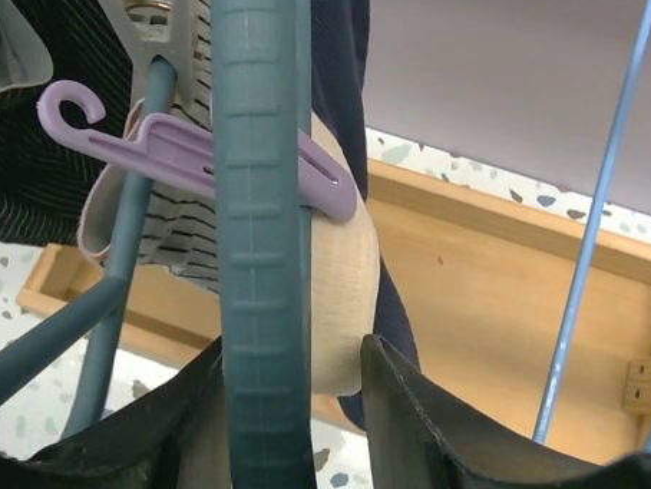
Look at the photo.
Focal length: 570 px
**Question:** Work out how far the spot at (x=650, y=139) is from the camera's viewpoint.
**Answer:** It's 49.8 cm away.

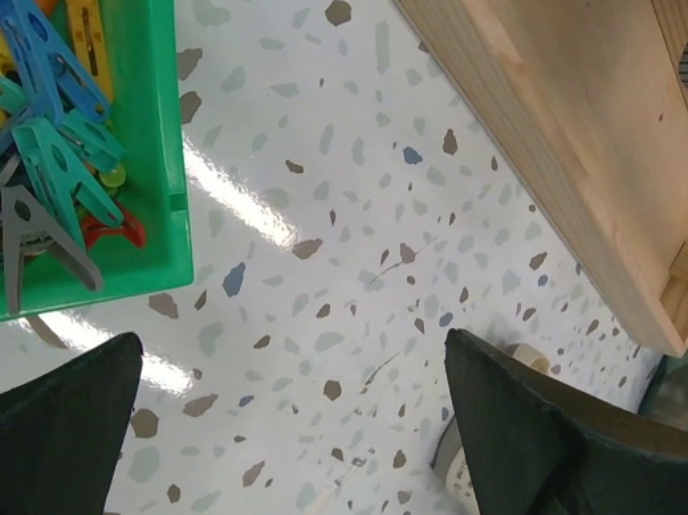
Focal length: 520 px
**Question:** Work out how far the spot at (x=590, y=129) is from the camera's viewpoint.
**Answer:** It's 48.1 cm away.

